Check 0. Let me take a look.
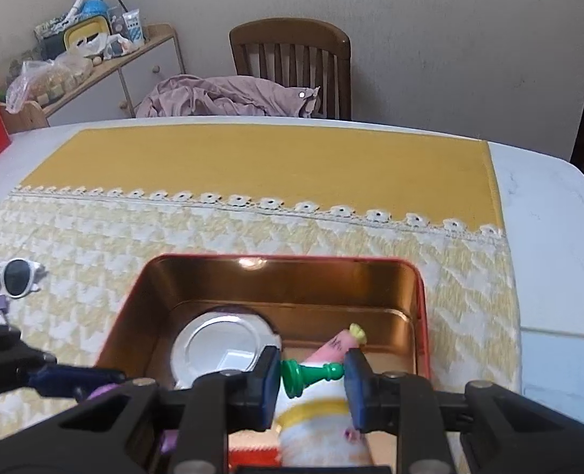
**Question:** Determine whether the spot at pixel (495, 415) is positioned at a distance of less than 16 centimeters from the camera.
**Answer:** Yep

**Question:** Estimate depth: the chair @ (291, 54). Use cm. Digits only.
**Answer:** 109.1

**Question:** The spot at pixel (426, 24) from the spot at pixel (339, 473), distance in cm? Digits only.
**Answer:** 115.6

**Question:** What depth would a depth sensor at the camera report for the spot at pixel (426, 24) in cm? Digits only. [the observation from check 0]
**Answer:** 95.4

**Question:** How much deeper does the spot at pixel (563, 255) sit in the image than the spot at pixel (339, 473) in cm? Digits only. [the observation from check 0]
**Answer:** 24.5

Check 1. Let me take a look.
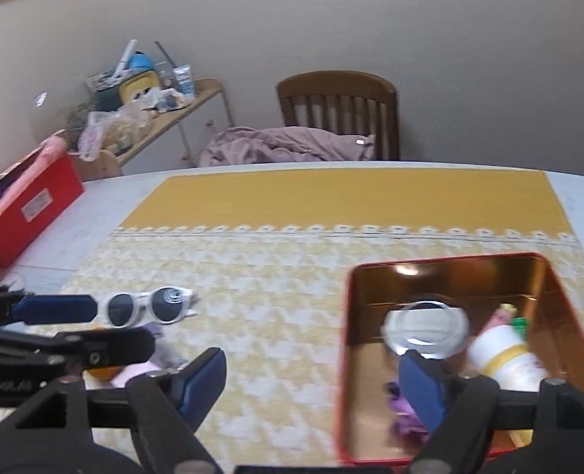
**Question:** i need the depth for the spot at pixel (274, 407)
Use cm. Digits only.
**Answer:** 31.4

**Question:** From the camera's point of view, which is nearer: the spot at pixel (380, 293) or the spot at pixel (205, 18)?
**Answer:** spot at pixel (380, 293)

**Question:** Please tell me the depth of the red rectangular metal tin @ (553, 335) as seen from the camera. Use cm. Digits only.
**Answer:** 28.7

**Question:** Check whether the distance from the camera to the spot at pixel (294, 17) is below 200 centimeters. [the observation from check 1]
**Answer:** Yep

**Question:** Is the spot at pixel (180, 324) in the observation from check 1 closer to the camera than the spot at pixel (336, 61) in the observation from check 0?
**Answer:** Yep

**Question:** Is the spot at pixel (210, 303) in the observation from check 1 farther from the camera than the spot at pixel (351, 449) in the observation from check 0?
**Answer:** Yep

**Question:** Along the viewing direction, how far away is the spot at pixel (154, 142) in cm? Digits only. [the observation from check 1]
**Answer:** 100.3

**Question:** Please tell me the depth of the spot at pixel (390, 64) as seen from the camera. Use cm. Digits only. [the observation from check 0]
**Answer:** 106.9

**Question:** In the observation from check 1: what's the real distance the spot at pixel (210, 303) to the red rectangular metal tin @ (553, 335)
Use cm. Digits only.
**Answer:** 35.6

